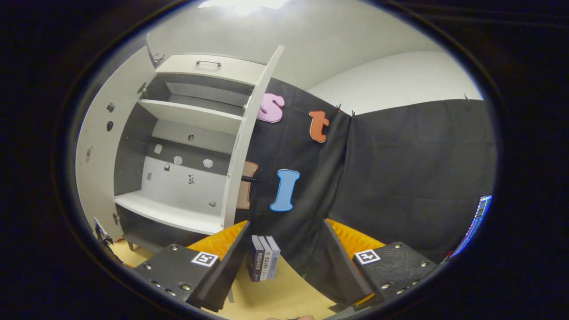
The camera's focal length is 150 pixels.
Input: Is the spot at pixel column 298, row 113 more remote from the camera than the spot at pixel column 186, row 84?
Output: yes
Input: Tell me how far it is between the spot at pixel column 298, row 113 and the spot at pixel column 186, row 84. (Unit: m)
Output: 0.742 meters
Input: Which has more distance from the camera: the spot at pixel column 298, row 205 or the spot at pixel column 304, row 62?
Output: the spot at pixel column 304, row 62
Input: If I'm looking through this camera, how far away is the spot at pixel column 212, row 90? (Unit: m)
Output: 0.508 meters
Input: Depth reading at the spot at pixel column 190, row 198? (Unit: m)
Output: 0.580 meters
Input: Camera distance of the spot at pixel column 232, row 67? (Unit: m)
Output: 0.431 meters
